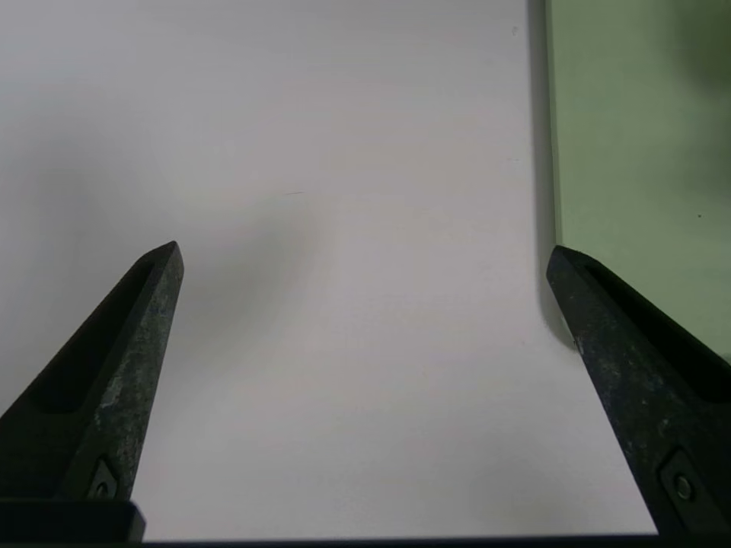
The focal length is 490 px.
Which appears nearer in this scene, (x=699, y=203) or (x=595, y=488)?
(x=595, y=488)

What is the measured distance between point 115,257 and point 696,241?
1.085ft

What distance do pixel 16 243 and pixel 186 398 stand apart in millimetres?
132

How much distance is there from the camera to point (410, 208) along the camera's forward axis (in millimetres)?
285

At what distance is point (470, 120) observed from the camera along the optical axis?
297 millimetres

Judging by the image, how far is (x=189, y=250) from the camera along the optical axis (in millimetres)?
270

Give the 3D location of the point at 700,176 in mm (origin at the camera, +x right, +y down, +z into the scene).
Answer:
(196, -57, 300)

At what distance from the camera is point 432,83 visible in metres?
0.299

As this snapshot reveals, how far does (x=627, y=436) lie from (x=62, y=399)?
0.101 metres

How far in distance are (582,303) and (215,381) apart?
202mm

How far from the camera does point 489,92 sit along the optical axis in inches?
11.84

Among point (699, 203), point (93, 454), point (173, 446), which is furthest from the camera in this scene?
point (699, 203)

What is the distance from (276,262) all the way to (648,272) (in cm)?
21.0

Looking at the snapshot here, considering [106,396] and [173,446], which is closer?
[106,396]

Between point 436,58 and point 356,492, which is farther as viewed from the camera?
point 436,58

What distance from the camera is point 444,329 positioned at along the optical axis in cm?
27.4

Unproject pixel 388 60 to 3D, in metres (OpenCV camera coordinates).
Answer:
(0.014, -0.129, 0.299)

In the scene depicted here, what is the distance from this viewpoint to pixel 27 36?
0.931 feet

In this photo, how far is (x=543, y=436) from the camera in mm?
269

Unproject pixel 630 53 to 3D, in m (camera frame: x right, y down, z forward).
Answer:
(0.161, -0.134, 0.309)

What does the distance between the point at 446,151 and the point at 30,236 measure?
244 mm

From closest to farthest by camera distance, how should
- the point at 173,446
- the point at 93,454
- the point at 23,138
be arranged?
the point at 93,454 < the point at 173,446 < the point at 23,138

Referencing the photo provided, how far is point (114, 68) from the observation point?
28.5cm
